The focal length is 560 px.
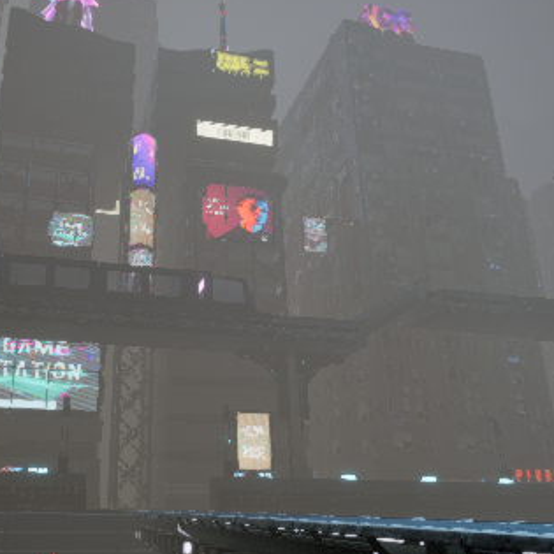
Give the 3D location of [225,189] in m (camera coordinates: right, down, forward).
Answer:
(-4.83, -7.67, 50.74)

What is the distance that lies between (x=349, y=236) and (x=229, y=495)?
106ft

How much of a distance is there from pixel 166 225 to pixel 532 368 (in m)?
38.7

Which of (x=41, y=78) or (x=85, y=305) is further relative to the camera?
(x=41, y=78)

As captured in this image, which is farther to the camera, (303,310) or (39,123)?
(303,310)

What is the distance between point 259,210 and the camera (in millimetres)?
51160

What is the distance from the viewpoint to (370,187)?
57.8 meters

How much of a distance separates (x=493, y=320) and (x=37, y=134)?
41.2m

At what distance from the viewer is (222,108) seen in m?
57.7

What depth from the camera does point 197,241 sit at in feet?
158

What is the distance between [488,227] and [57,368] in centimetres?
4392

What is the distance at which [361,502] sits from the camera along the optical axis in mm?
35564

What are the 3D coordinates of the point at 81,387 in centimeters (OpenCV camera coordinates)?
(-1504, 852, 4083)

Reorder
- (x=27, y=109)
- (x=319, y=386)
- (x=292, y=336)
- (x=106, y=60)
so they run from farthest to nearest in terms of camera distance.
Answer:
(x=319, y=386), (x=106, y=60), (x=27, y=109), (x=292, y=336)

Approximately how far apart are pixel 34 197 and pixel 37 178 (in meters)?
1.97

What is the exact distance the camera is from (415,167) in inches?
2391

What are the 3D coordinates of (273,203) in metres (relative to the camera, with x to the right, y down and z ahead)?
(-0.69, -6.46, 51.93)

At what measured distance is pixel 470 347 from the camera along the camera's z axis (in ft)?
186

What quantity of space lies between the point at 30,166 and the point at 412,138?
39.4 metres

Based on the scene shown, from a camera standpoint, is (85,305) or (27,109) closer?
(85,305)

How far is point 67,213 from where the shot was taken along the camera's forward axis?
44.4 metres

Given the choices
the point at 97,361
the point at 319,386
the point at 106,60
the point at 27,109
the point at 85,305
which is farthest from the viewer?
the point at 319,386

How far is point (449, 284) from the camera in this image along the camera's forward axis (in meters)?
56.8
